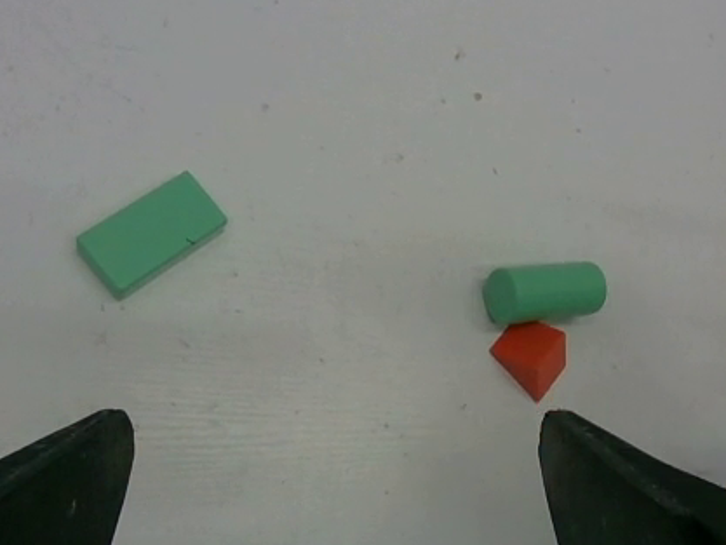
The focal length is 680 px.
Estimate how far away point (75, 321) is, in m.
0.282
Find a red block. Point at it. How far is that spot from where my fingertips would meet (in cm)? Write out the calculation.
Where the fingertips would meet: at (328, 459), depth ≈ 14.8 cm
Red block: at (530, 357), depth ≈ 34.7 cm
Forward = object depth - fingertip depth = 34.7 - 14.8 = 19.9 cm
Right of the fingertips ≈ 9.2 cm
Down from the fingertips ≈ -1.9 cm
Total distance = √(forward² + right² + down²) = √(19.9² + 9.2² + (-1.9)²) = 22.0 cm
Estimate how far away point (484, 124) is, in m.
0.388
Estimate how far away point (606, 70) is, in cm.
43.7
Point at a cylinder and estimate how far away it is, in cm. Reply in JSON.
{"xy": [545, 291], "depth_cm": 34.5}
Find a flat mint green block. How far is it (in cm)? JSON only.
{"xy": [152, 232], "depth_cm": 29.0}
